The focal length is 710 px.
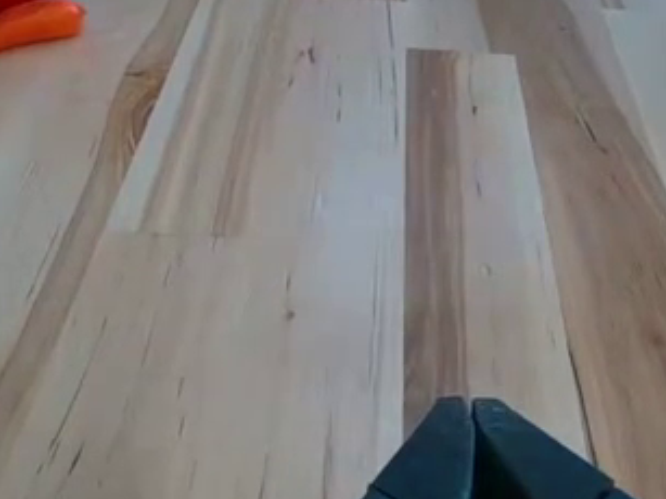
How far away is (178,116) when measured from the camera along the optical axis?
254 millimetres

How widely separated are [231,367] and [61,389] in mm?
40

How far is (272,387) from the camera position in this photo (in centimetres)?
17.4

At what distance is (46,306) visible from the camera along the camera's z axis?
0.633 ft

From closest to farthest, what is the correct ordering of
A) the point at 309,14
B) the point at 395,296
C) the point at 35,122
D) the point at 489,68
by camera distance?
the point at 395,296 → the point at 35,122 → the point at 489,68 → the point at 309,14

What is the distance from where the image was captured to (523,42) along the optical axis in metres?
0.294

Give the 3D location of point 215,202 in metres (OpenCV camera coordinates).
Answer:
(-0.035, -0.014, 0.222)

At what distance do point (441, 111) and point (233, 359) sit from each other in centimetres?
12.7

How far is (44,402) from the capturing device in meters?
0.171

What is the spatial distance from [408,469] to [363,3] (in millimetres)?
272

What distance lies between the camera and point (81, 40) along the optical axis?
0.948 ft

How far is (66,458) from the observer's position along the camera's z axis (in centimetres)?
16.1

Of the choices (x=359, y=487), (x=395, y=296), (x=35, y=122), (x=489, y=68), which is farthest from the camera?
(x=489, y=68)

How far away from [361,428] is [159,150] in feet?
0.402

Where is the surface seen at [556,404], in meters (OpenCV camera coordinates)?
(0.056, 0.039, 0.168)

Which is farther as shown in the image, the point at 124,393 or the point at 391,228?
the point at 391,228

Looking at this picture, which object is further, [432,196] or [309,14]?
[309,14]

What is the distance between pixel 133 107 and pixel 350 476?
0.159 meters

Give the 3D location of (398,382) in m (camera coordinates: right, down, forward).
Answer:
(0.016, 0.033, 0.174)

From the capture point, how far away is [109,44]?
0.941 ft

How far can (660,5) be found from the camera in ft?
1.051

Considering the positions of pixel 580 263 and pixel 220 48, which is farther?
pixel 220 48

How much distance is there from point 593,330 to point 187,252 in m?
0.115
